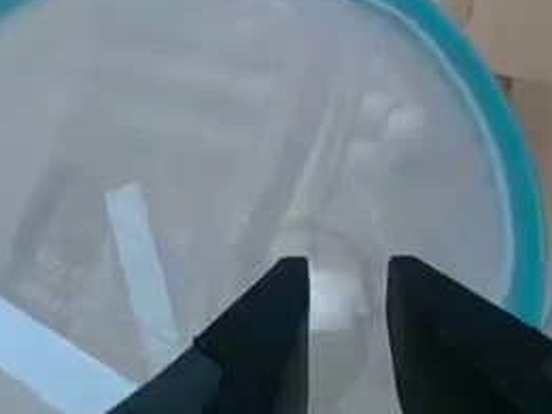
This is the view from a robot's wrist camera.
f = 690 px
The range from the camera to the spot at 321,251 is 19.5 cm.
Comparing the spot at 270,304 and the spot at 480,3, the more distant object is the spot at 480,3.
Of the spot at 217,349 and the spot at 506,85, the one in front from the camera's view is the spot at 217,349.
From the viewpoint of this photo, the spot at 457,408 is 7.4 cm away.
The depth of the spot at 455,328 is 7.9 cm.
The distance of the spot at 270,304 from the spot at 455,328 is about 2.3 cm.
